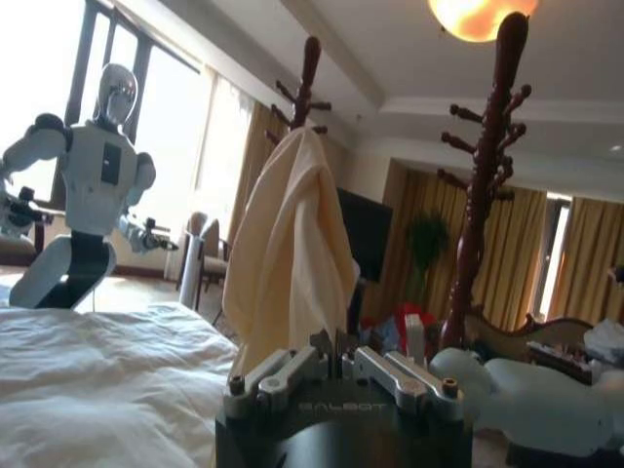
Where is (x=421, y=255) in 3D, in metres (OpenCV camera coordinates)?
(1.690, 0.223, 5.152)

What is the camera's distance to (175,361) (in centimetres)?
115.4

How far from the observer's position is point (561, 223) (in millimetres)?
4315

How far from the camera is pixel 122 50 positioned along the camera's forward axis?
3.80 meters

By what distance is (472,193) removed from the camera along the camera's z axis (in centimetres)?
102.3

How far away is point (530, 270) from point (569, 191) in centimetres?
93.2

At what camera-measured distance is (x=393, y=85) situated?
3.97 meters

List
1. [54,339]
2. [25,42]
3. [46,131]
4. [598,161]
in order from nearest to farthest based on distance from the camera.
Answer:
[54,339], [46,131], [25,42], [598,161]

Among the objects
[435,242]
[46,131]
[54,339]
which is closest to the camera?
[54,339]

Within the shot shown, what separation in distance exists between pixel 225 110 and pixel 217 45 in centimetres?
146.0

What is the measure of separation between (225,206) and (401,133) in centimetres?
287.3

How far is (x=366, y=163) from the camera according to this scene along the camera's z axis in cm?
550.9

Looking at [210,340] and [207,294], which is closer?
[210,340]

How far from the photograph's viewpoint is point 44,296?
1.48 m

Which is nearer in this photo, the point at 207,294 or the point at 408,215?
the point at 207,294

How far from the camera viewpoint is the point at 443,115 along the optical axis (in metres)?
3.85

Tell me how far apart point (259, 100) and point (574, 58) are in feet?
13.09

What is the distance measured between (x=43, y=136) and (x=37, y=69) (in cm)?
280.8

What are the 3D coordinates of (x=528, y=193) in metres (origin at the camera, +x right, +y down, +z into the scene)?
(3.054, -0.477, 4.566)

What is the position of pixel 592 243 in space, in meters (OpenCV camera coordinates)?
(3.565, 0.056, 4.099)

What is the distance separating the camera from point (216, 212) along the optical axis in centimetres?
494.9

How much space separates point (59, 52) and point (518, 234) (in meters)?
6.04

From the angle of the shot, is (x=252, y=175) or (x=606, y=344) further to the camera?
(x=252, y=175)
